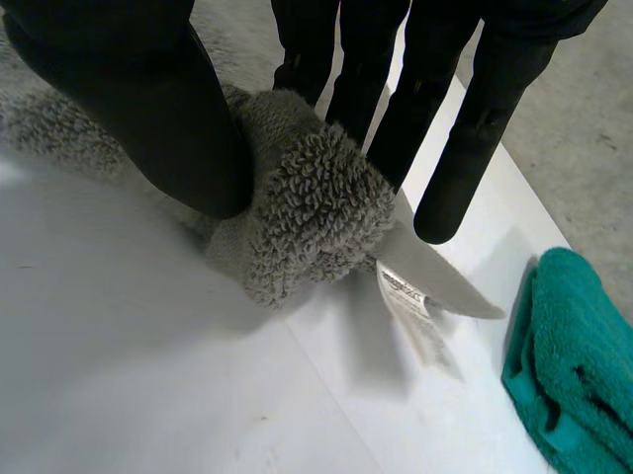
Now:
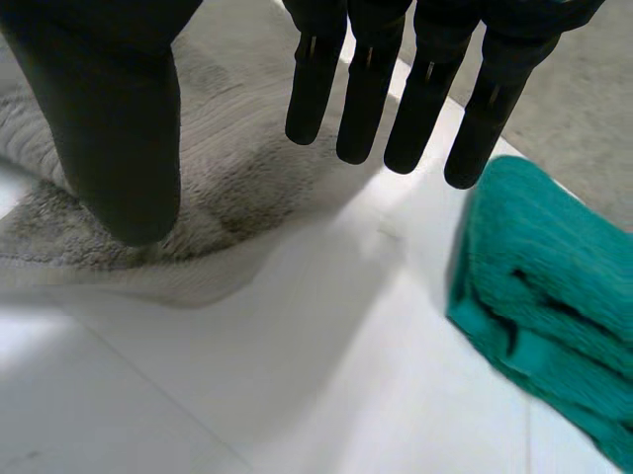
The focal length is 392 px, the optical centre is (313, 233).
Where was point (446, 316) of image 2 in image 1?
[501, 380]
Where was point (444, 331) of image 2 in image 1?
[498, 392]
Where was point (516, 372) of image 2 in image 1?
[548, 445]
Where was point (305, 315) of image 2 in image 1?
[412, 354]
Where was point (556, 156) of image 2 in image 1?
[593, 250]
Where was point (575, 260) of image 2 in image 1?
[627, 373]
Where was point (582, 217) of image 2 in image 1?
[619, 326]
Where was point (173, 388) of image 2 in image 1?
[336, 392]
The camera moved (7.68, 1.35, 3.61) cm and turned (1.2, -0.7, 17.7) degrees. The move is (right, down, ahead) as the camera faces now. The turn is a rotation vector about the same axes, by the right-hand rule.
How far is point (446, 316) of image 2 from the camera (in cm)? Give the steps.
In image 1: (501, 380)
Lens distortion: small
Without the rotation = (501, 380) rotated by (-1.2, 0.7, -17.7) degrees = (546, 324)
Shift in x = 546 - 446 = 100 px
Pixels from centre = 546 - 313 = 233 px
Depth = (focal length * move right - pixels from centre * move ahead) / shift = (392 * 7.68 - 233 * 3.61) / 100 = (3010.56 - 841.13) / 100 = 2169.43 / 100 = 21.7 cm
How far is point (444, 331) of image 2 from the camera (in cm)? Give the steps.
In image 1: (498, 392)
Lens distortion: small
Without the rotation = (498, 392) rotated by (-1.2, 0.7, -17.7) degrees = (547, 337)
Shift in x = 547 - 444 = 103 px
Pixels from centre = 547 - 313 = 234 px
Depth = (focal length * move right - pixels from centre * move ahead) / shift = (392 * 7.68 - 234 * 3.61) / 103 = (3010.56 - 844.74) / 103 = 2165.82 / 103 = 21.0 cm
